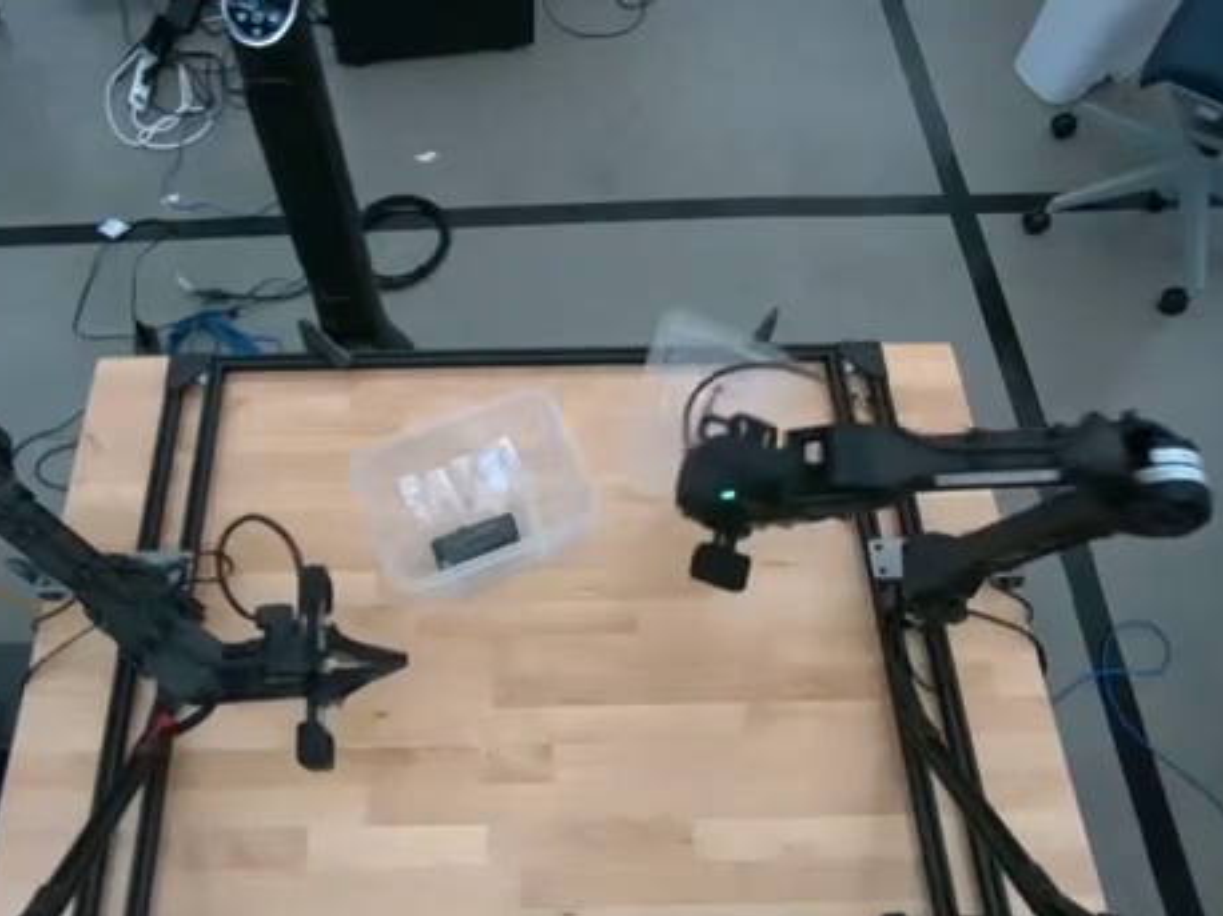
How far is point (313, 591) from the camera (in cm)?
80.8
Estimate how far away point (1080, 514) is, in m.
0.757
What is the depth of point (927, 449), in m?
0.719
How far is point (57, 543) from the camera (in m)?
0.740
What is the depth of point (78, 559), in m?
0.751
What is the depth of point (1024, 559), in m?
0.836
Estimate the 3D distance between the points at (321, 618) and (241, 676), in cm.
9.1
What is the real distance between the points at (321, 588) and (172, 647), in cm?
14.7
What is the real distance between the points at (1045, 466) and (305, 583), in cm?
64.7
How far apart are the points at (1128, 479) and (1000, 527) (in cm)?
18.2
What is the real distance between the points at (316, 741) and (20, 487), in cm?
33.3
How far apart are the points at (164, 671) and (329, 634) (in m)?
0.149
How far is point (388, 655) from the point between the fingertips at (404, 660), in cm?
1.7
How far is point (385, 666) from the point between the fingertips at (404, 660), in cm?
2.0
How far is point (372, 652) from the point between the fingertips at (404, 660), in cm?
3.2
